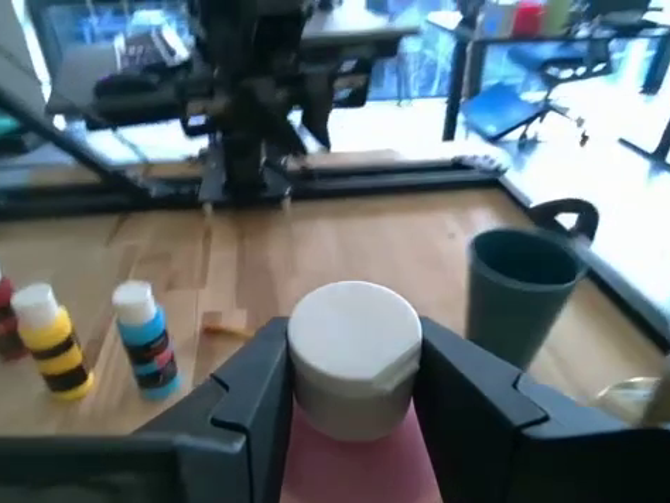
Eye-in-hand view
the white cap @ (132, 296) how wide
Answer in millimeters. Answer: 26 millimeters, roughly.
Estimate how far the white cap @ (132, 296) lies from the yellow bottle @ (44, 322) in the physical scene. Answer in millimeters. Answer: It comes to 69 millimeters.
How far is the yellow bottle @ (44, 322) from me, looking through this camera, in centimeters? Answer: The depth is 32.7 centimeters.
